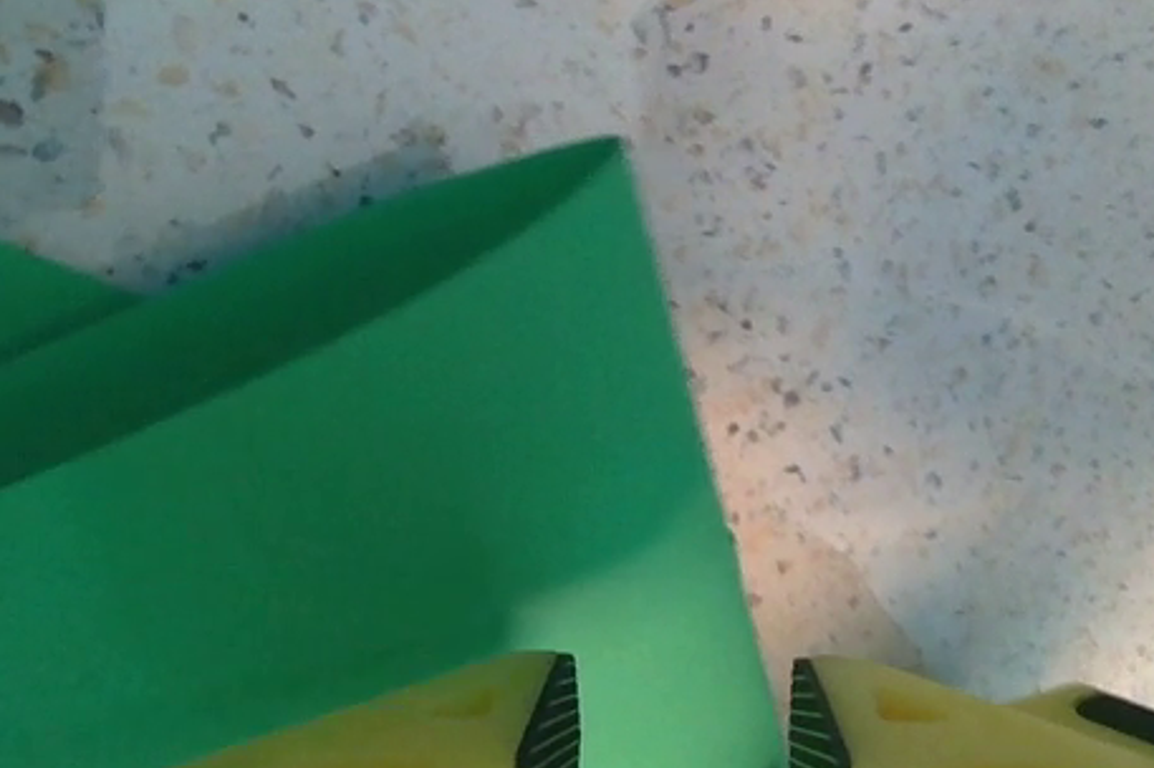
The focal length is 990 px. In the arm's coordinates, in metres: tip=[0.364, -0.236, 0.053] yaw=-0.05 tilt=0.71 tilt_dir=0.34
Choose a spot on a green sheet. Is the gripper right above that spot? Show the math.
Green sheet: at (387, 453)
Where the gripper would land: (513, 574)
Offset right in the picture ≈ -0.015 m
Offset up in the picture ≈ 0.018 m
Picture right, in the arm's axes = (cos(yaw), sin(yaw)) = (cos(-0.05), sin(-0.05)) = (0.999, -0.050)
Picture up, in the arm's axes = (-sin(yaw), cos(yaw)) = (0.050, 0.999)
Move = offset right × picture right + offset up × picture up = -0.015 × (0.999, -0.050) + 0.018 × (0.050, 0.999) = (-0.014, 0.019) m
New position = tip + move = (0.364, -0.236) + (-0.014, 0.019) = (0.350, -0.217) m
Distance to move = √((-0.014)² + 0.019²) = 0.024 m
Lined up (within 0.02 m)? 0.024 ≥ 0.02, so no
